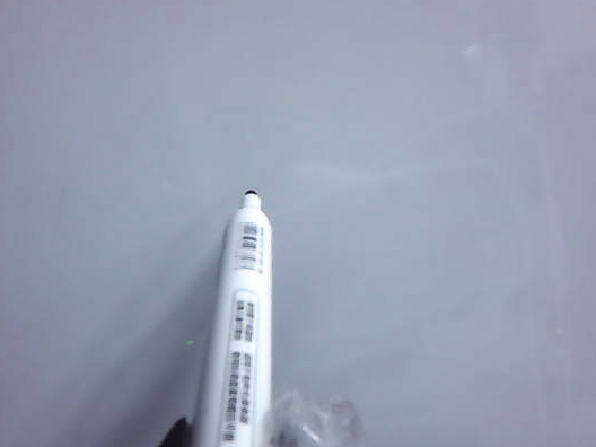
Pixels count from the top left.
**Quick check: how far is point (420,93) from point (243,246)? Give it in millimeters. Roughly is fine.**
That's roughly 87 millimetres.

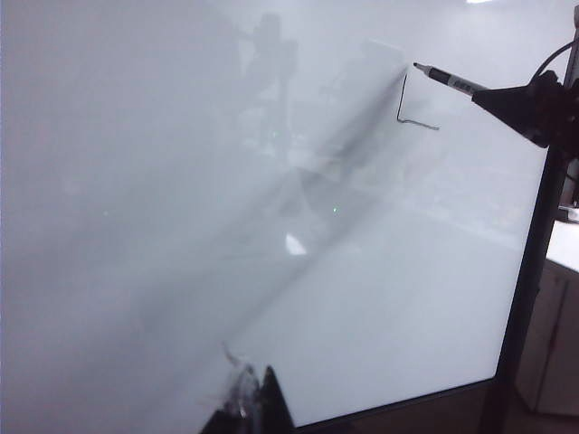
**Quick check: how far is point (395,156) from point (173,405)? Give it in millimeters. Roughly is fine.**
That's roughly 433 millimetres.

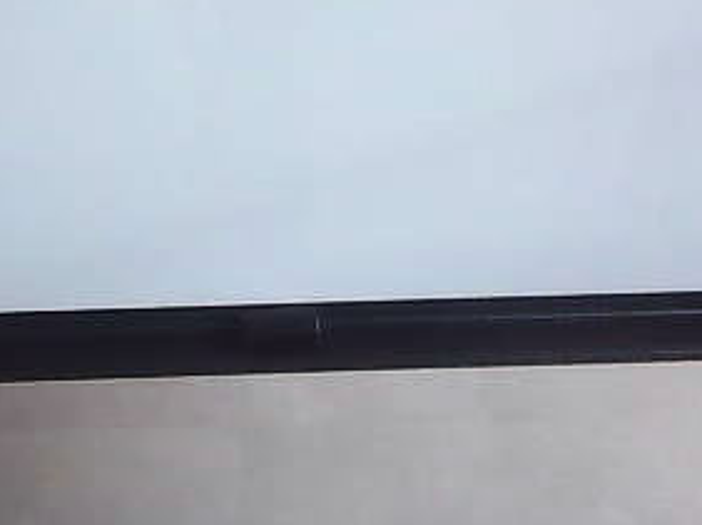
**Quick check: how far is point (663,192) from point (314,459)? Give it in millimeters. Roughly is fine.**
That's roughly 1038 millimetres.

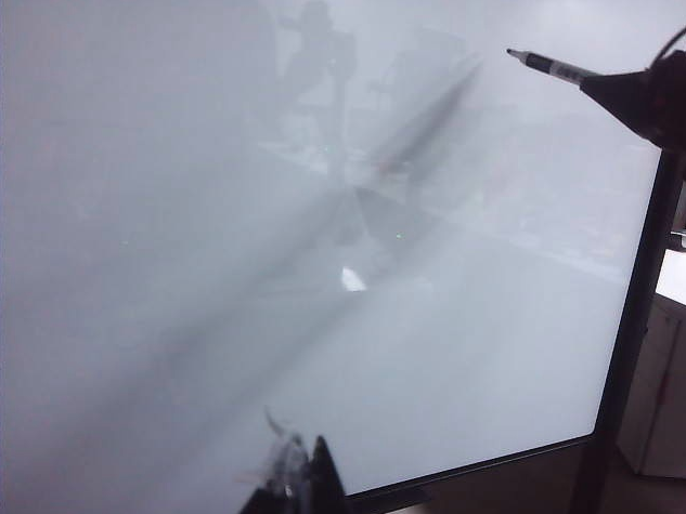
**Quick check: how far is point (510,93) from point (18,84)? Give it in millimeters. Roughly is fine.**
That's roughly 440 millimetres.

